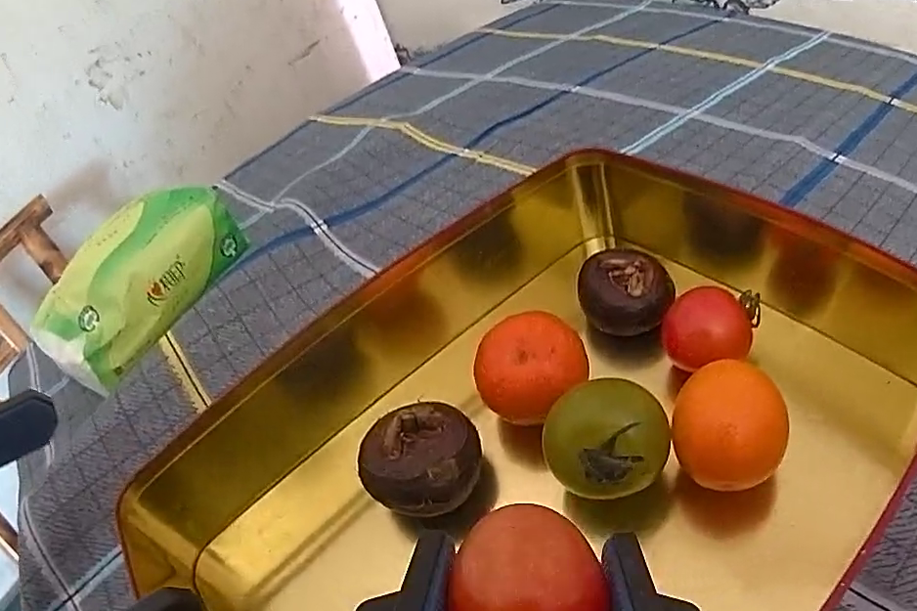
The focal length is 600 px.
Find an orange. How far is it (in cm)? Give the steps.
Pixel: (730, 414)
Endpoints: (730, 360), (730, 490)
Apparent span = 490 - 360 = 130 px
Actual span ≈ 3.8 cm
Depth = focal length · actual span / apparent span = 600 · 3.8 / 130 = 17.5 cm
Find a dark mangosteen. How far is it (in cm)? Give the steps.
Pixel: (421, 459)
Endpoints: (357, 459), (481, 459)
Apparent span = 481 - 357 = 124 px
Actual span ≈ 4.0 cm
Depth = focal length · actual span / apparent span = 600 · 4.0 / 124 = 19.4 cm
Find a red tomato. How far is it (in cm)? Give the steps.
Pixel: (704, 327)
Endpoints: (661, 338), (750, 314)
Apparent span = √((750 - 661)² + (338 - 314)²) = 92 px
Actual span ≈ 3.2 cm
Depth = focal length · actual span / apparent span = 600 · 3.2 / 92 = 20.9 cm
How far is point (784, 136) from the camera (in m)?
0.310
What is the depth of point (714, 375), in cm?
16.9
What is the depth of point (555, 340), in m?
0.195
